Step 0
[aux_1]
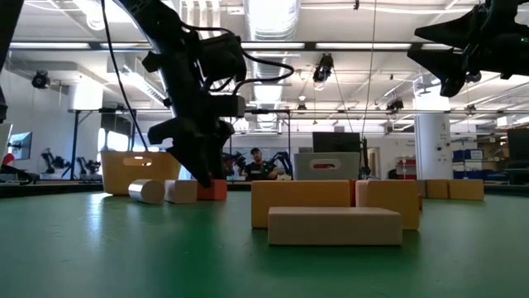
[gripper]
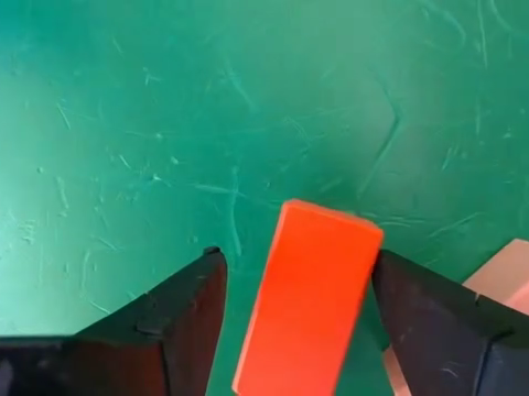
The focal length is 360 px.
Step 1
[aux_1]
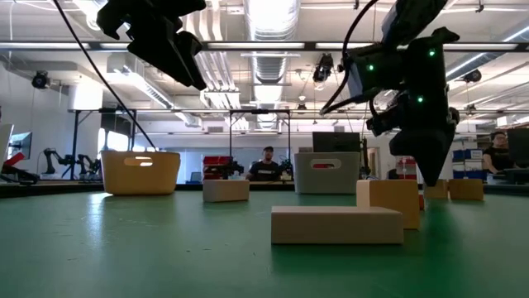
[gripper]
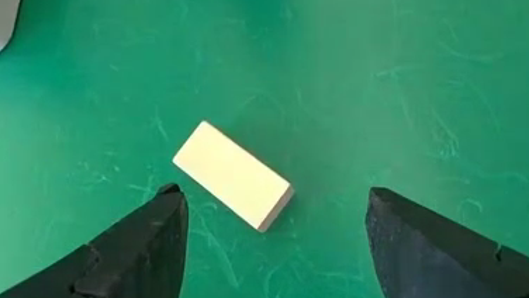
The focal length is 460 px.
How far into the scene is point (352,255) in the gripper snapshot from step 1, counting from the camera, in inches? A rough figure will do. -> 10
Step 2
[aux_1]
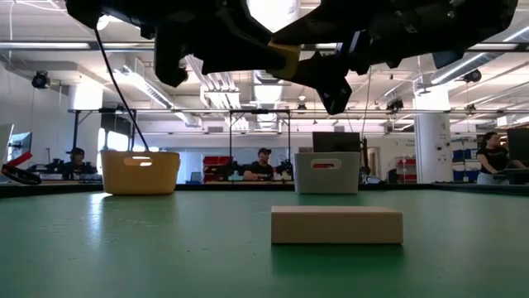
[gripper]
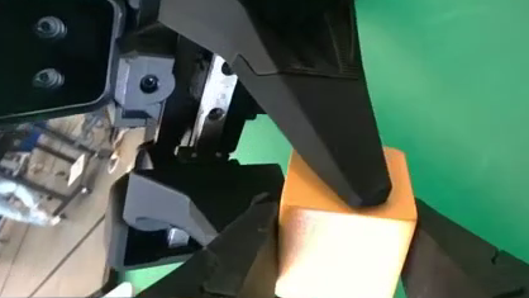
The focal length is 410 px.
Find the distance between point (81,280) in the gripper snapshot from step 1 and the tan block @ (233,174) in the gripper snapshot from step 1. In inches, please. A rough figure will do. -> 7
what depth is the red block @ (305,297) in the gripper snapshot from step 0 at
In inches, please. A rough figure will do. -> 4
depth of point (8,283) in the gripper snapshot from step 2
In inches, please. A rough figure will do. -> 186
